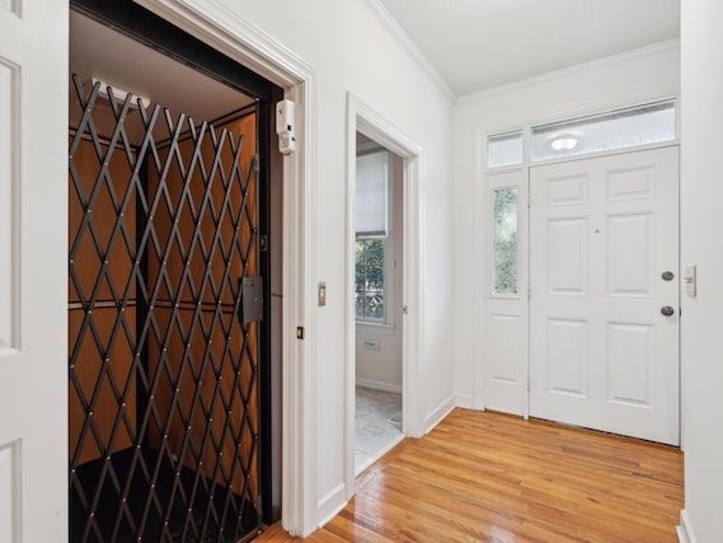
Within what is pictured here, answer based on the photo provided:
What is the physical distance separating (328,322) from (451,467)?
126 cm

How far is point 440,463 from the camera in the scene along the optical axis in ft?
7.80

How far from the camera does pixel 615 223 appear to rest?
2844 millimetres

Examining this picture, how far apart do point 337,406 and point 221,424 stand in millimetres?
554

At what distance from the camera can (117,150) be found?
2.04 m

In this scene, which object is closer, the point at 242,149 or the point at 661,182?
the point at 242,149

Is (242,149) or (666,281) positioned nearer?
(242,149)

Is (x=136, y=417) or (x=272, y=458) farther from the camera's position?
(x=136, y=417)

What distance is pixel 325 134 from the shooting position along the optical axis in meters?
1.81

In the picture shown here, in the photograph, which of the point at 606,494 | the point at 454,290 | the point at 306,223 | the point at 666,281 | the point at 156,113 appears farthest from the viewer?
the point at 454,290

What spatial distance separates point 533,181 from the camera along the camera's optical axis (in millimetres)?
3109

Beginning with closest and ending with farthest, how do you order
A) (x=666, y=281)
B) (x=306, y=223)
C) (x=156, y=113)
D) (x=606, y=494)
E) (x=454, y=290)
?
(x=156, y=113), (x=306, y=223), (x=606, y=494), (x=666, y=281), (x=454, y=290)

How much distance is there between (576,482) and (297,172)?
2.24m

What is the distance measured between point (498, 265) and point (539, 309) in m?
0.47

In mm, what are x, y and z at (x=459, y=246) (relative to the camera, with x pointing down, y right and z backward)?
(-220, 846, -3384)

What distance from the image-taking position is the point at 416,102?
2728 mm

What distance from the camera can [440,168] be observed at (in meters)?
3.16

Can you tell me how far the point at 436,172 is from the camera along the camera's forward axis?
309cm

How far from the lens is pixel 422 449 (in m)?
2.56

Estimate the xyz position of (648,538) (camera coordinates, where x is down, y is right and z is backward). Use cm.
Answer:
(117, 126, -174)

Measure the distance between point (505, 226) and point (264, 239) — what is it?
2239 millimetres

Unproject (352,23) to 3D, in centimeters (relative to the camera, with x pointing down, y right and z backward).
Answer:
(-130, -5, -202)

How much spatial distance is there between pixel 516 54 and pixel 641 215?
4.70 ft
